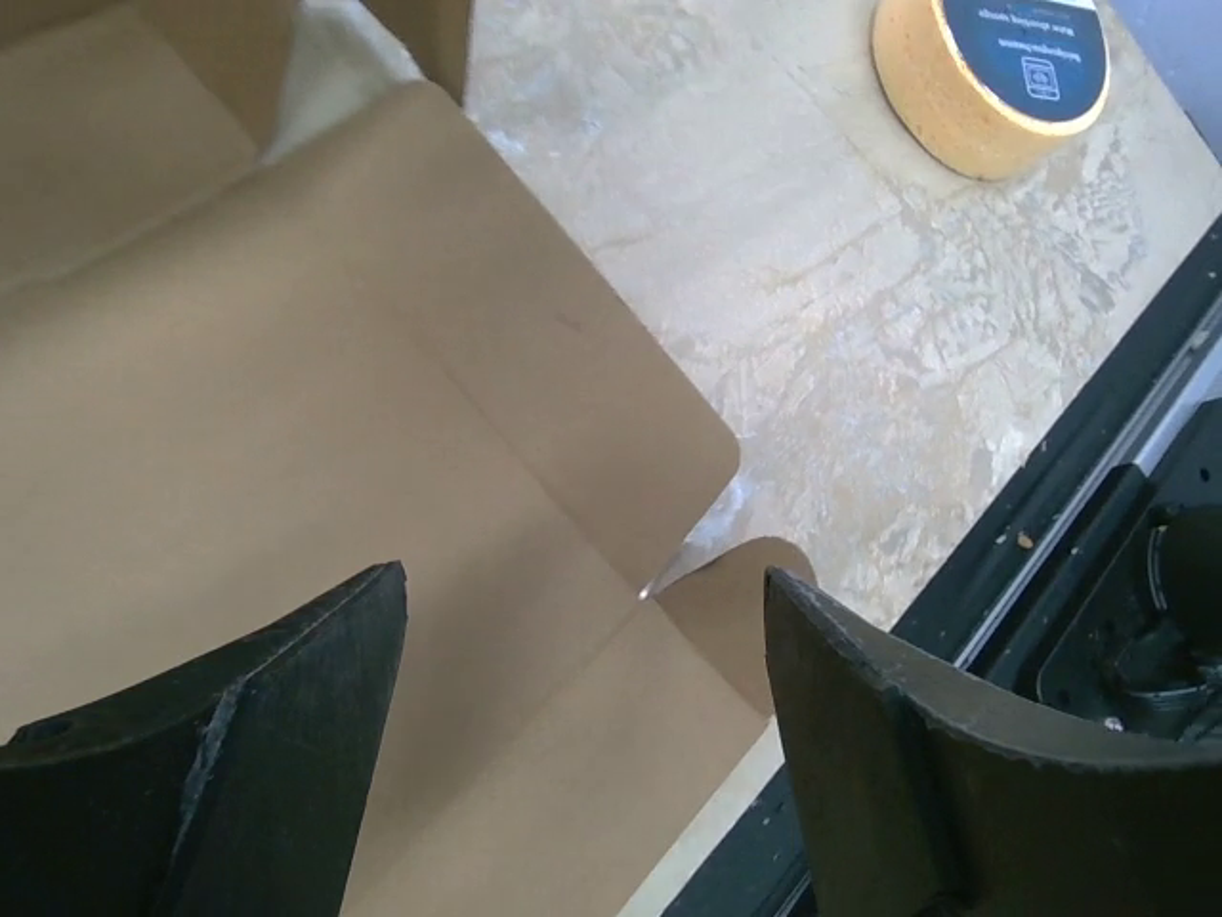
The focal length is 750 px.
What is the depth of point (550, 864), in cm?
21.6
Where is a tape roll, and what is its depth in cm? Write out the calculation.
Position in the image: (990, 81)
Edges: (884, 89), (1106, 89)
Span in the image = 1106 - 884 = 222 px
Real span: about 9.6 cm
Distance from the camera = focal length * real span / span in the image = 750 * 9.6 / 222 = 32.4 cm
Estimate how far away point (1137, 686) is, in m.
0.29
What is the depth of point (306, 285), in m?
0.22
